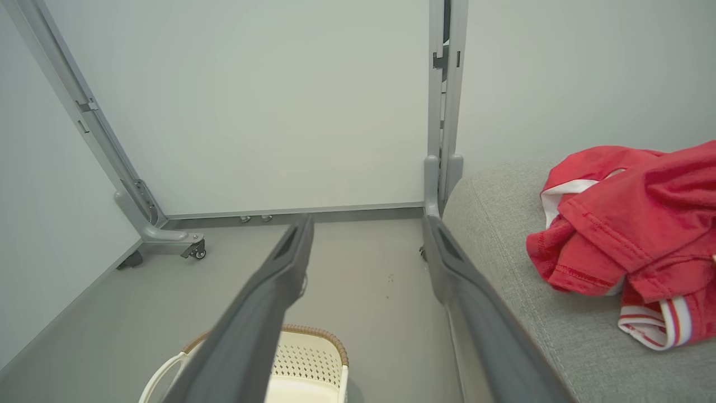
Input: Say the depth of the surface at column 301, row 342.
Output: 483 millimetres
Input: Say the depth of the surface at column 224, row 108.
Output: 771 millimetres
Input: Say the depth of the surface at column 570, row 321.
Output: 240 millimetres
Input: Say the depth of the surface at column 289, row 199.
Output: 922 millimetres
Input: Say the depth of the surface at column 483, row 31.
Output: 616 millimetres
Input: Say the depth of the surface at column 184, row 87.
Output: 745 millimetres
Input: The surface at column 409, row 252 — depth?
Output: 808 millimetres
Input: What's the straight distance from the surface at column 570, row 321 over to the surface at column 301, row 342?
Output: 403 millimetres
